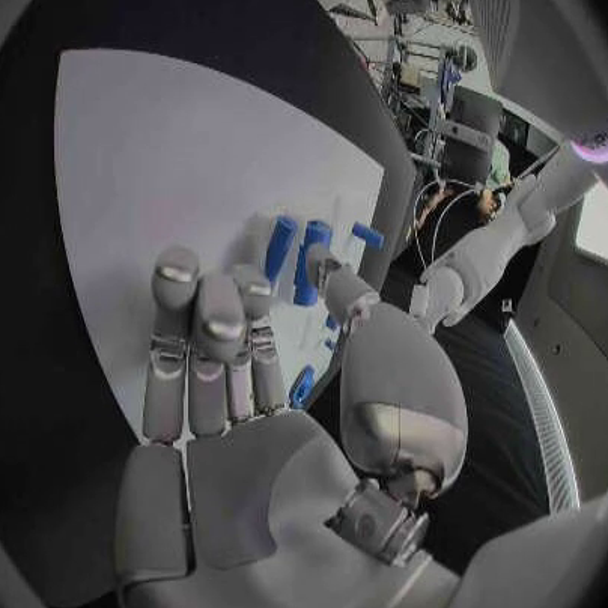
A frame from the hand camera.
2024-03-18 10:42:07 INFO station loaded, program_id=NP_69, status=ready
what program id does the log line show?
NP_69

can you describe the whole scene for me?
a grey robotic hand with several fingers reaches over a pale surface where some blue pieces are lying. another light-coloured robot arm is off to the right. in the background there's a cluttered area with equipment, and it looks like a person is there too.

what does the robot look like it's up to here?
handling parts on a table

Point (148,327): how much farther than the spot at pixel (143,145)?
approx. 3.5 centimeters

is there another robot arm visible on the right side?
yes, there is

